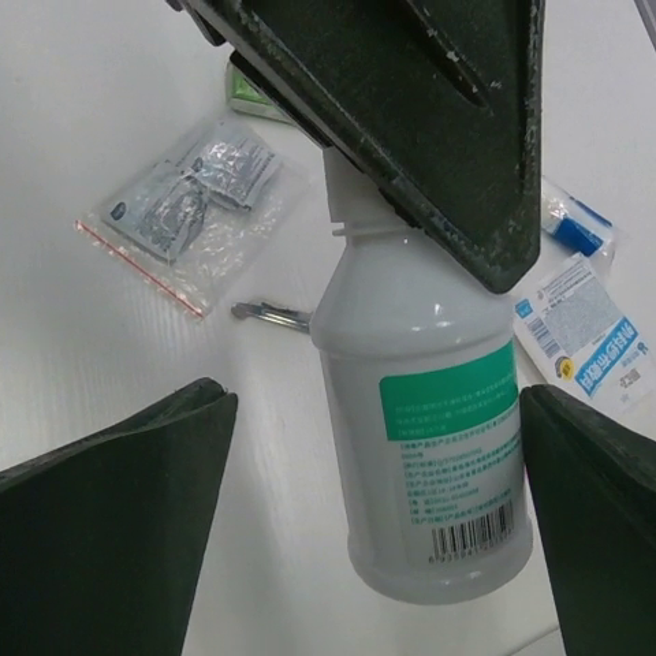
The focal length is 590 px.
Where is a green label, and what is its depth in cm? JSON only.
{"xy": [438, 402], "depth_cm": 11.4}
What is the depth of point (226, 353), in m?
0.34
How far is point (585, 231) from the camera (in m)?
0.44
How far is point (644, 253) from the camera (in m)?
0.50
